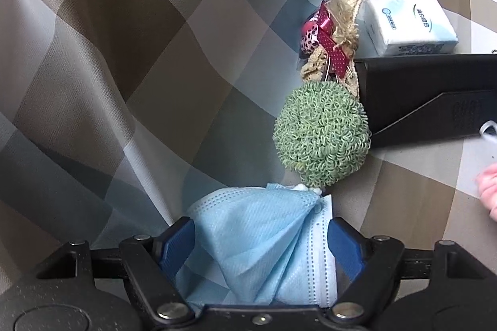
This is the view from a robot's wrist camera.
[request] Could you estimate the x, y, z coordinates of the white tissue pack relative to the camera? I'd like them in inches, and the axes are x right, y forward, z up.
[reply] [4.4, 8.0, 4.0]
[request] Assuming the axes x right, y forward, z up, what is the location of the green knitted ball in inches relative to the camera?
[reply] [1.3, 6.3, 0.5]
